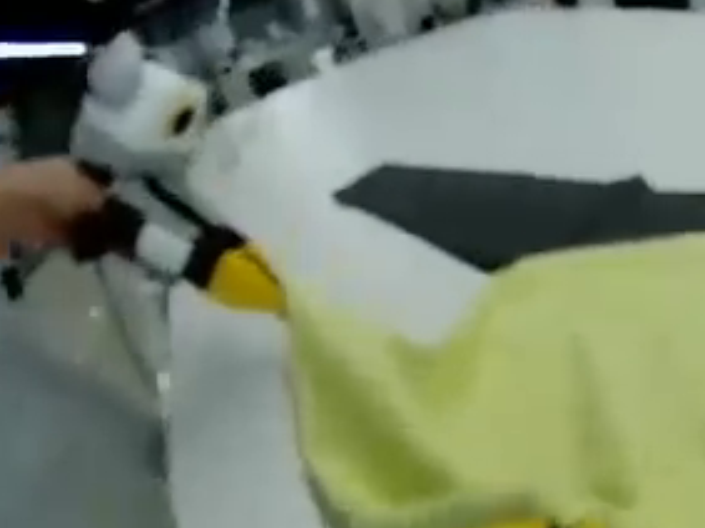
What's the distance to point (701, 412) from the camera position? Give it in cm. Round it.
Approximately 19 centimetres.
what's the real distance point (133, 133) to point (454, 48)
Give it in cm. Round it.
I'd say 113 centimetres.
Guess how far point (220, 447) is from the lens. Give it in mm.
Point (220, 447) sits about 318 millimetres away.
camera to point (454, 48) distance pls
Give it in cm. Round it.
Maybe 125 centimetres.
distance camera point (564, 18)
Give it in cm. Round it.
Estimated at 124 centimetres.
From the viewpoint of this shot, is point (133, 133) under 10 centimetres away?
no
